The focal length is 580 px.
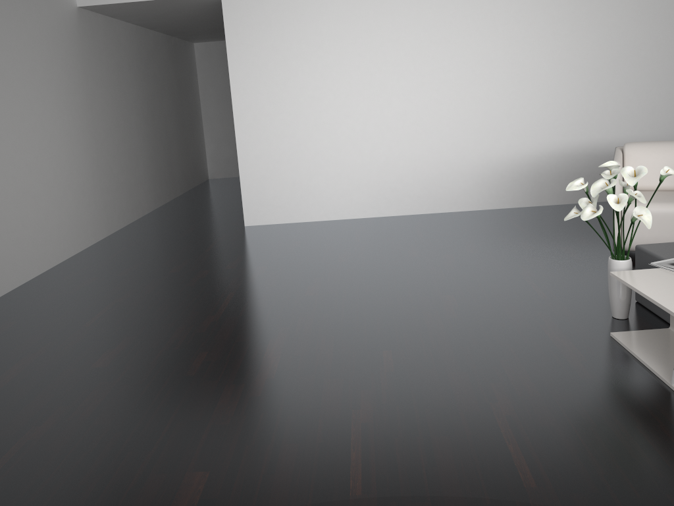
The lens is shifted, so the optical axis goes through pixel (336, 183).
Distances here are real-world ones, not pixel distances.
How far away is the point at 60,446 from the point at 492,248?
10.3ft

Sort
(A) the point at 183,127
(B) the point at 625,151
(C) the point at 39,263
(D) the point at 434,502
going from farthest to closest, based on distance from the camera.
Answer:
1. (A) the point at 183,127
2. (C) the point at 39,263
3. (B) the point at 625,151
4. (D) the point at 434,502

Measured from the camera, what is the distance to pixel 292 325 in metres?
3.18

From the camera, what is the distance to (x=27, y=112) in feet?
15.2

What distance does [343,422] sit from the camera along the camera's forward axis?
86.5 inches

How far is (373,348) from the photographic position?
2819 millimetres

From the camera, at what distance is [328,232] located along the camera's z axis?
17.4 feet

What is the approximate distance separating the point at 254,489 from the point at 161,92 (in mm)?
6676

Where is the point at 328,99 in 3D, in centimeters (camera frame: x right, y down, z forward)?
(-8, -82, 563)

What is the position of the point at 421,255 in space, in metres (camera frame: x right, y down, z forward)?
(0.63, 0.54, 4.32)

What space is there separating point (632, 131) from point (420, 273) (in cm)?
302

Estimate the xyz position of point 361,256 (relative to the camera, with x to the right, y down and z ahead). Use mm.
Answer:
(183, 559, 4426)

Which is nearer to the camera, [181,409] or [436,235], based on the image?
[181,409]

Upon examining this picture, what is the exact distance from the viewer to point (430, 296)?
3.45 m

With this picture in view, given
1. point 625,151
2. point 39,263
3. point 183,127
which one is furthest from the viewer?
point 183,127

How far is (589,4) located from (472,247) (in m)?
2.70

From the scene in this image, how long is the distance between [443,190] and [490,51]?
140 centimetres

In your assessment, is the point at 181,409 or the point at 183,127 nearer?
the point at 181,409

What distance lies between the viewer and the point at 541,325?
2.92 meters

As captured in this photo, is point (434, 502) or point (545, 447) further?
point (545, 447)

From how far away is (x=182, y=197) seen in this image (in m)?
8.02

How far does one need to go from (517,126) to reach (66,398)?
4.49 metres

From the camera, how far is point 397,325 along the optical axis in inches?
121
